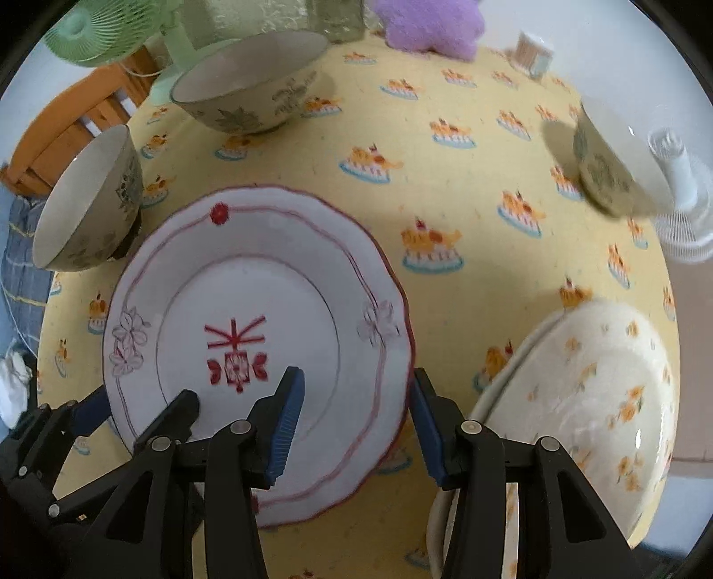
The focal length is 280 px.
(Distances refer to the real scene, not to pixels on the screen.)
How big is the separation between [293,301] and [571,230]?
0.697 ft

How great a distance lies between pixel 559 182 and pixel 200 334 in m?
0.30

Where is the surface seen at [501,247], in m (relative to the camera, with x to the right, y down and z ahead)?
(0.095, -0.037, 0.157)

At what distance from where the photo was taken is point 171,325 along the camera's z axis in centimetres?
13.9

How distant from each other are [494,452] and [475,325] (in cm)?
9.3

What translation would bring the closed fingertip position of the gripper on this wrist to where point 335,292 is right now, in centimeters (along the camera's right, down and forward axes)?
(-1.1, -4.3, 0.5)

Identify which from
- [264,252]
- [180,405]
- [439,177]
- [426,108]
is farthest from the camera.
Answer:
[426,108]

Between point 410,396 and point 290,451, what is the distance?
0.07m

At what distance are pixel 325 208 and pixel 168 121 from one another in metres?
0.27

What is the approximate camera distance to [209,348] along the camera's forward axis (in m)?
0.14

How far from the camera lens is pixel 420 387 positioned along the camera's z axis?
98 millimetres

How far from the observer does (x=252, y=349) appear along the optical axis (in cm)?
13.8

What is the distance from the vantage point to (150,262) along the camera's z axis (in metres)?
0.13

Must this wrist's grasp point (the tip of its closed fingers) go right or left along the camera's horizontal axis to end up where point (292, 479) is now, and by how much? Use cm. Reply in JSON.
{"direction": "left", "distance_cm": 2.9}

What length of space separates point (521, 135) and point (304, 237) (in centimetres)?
22.8

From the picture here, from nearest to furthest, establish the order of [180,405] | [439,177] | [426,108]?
[180,405] → [439,177] → [426,108]

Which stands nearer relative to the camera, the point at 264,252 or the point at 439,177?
the point at 264,252

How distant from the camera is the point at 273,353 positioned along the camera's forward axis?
138 mm

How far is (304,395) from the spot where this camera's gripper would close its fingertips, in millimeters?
28

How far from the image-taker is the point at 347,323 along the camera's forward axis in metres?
0.13

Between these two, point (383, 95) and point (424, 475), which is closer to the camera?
point (424, 475)

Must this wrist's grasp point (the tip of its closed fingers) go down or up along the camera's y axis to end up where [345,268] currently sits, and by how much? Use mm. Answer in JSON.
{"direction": "up", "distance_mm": 53}

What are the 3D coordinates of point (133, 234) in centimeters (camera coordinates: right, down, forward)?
(-17.8, -5.7, 16.3)

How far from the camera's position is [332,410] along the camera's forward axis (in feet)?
0.41

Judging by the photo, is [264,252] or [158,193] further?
[158,193]

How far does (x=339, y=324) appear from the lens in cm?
13.5

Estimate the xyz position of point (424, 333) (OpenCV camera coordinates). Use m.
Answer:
(0.037, 0.016, 0.145)
